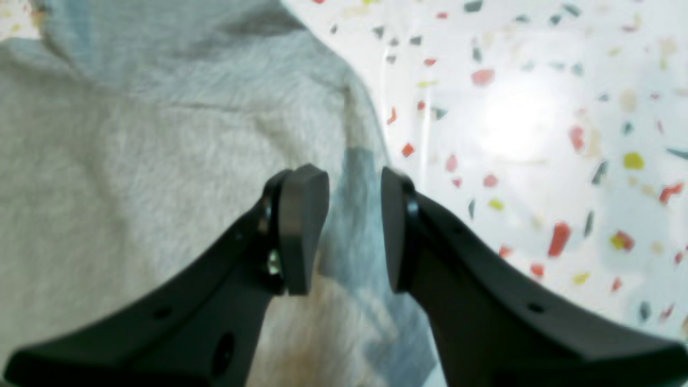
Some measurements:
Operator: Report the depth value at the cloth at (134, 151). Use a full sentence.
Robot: From where the picture was taken, the cloth at (134, 151) is about 17.4 cm away.
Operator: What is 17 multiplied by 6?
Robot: 17 multiplied by 6 is 102.
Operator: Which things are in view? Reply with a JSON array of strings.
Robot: ["black gripper fingers", "grey-blue cloth", "white speckled surface"]
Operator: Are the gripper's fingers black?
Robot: Yes, they are black.
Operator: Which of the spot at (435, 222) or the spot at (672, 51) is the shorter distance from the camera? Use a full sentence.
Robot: Between the spot at (435, 222) and the spot at (672, 51), the lens is nearest to the spot at (435, 222).
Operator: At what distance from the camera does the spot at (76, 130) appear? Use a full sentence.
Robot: Seen from the camera, the spot at (76, 130) lies at a depth of 17.9 cm.
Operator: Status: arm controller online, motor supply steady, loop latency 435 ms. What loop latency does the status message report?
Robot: 435 ms
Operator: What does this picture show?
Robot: A black two-fingered gripper is held over a crumpled grey-blue cloth lying on a white surface speckled with colourful chips.
